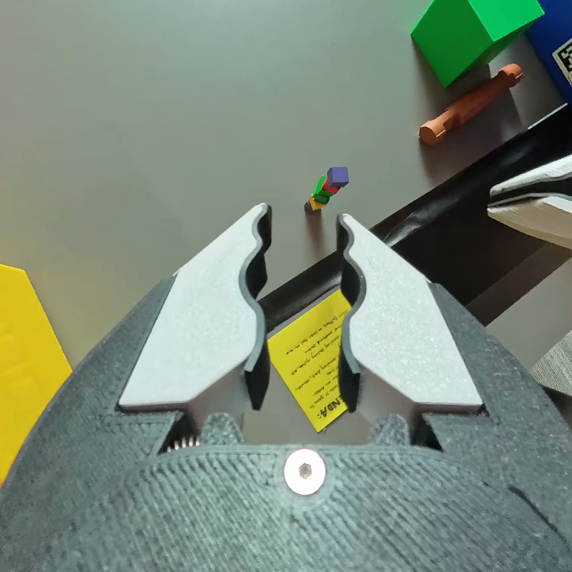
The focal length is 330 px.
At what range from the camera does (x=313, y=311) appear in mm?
260

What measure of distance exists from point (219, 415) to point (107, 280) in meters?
0.208

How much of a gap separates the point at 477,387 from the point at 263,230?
87 millimetres

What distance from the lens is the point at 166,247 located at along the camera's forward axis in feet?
0.801

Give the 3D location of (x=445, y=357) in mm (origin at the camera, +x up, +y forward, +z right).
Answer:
(-15, 73, 35)

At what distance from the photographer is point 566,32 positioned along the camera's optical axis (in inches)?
10.12

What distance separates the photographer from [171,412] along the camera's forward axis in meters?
0.068

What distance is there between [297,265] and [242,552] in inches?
8.55

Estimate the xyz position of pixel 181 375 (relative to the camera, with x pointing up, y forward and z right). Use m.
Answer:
(-0.018, 0.073, -0.021)

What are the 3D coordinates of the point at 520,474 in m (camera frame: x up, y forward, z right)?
(-0.030, 0.055, 0.038)

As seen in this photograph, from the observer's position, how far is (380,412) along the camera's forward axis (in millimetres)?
73

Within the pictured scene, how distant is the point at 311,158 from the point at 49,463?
246 mm

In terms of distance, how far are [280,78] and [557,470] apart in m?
0.289

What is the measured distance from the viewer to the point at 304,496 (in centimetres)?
5.2

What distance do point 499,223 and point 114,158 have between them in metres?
0.324

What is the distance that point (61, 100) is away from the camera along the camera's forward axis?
0.232 m

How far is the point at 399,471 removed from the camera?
53 millimetres

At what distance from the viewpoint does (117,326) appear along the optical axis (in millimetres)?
86
